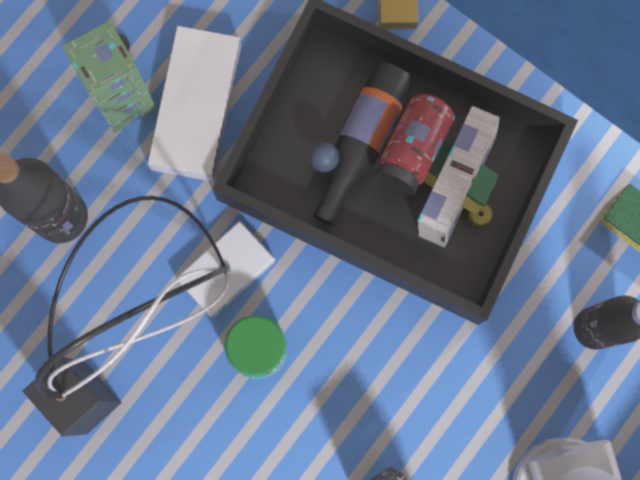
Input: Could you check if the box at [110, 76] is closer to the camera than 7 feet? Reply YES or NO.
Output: YES
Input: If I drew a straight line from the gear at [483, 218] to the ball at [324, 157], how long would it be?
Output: 0.8 feet
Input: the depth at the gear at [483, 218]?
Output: 4.8 feet
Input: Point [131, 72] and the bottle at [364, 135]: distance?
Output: 1.1 feet
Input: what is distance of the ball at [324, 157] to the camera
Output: 4.7 feet
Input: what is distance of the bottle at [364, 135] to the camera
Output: 4.7 feet
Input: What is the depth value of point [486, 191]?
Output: 4.8 feet
